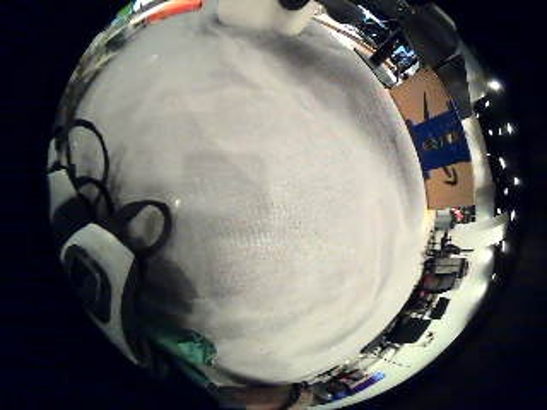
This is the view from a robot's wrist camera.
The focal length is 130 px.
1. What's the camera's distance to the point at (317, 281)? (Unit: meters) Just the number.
0.110
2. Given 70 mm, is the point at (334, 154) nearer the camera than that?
No
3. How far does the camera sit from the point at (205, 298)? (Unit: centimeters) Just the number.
7.1
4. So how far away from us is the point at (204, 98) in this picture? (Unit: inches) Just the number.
3.8
